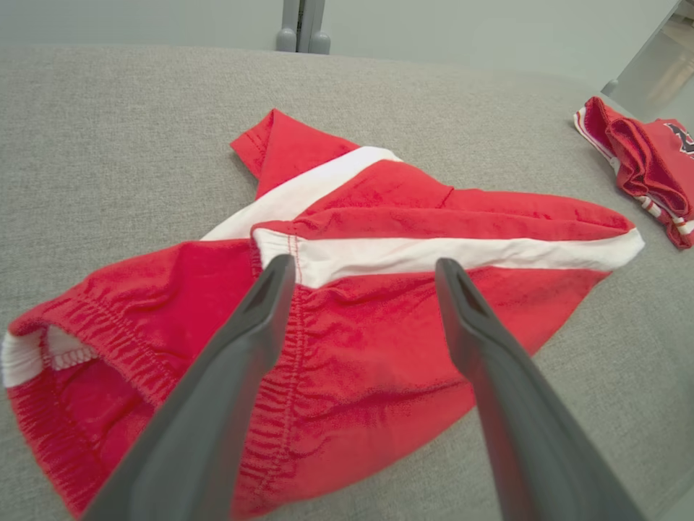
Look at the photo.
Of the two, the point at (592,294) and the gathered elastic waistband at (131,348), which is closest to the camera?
the gathered elastic waistband at (131,348)
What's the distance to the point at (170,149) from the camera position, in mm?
approx. 230 millimeters
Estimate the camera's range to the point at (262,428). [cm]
approx. 11.7 centimeters
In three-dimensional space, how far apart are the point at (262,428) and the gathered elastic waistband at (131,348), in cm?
approx. 5.3 centimeters
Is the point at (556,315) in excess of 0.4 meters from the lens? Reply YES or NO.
NO
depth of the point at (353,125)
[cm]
approx. 29.2 centimeters
